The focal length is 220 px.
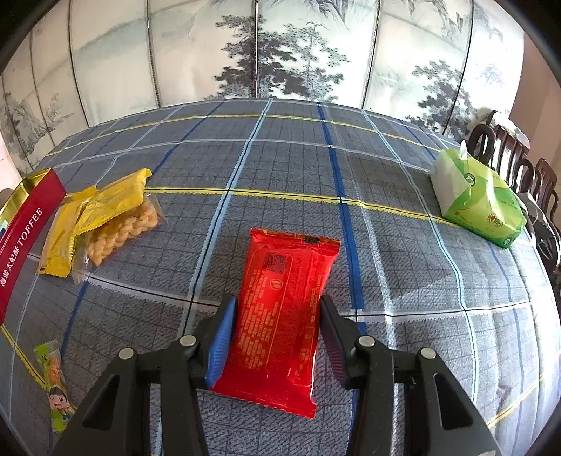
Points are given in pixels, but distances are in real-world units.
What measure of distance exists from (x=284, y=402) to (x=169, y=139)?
0.347 metres

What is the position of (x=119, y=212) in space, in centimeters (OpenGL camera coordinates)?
(-12.2, 2.4, -13.4)

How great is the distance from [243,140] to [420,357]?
28.7 cm

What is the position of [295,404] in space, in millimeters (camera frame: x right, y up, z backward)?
(9, -78, -82)

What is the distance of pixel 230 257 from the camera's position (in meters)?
0.148

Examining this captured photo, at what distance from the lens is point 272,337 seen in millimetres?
100

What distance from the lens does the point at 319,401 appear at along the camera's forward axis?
0.091m

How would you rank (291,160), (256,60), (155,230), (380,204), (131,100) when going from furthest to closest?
(131,100), (256,60), (291,160), (380,204), (155,230)

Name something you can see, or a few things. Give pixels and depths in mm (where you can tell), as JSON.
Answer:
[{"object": "green tissue pack", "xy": [477, 200]}, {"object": "small green candy packet", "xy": [56, 382]}, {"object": "red packet", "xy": [284, 301], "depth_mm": 112}]

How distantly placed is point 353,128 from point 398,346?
33.9cm

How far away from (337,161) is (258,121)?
6.32 inches

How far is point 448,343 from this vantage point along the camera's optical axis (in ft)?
0.338

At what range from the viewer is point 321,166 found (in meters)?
0.225

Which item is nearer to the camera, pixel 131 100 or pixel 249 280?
pixel 249 280

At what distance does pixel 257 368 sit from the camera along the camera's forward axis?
0.091 m

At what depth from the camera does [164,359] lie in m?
0.061

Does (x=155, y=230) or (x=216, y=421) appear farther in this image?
(x=155, y=230)

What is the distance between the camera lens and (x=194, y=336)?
0.075 meters
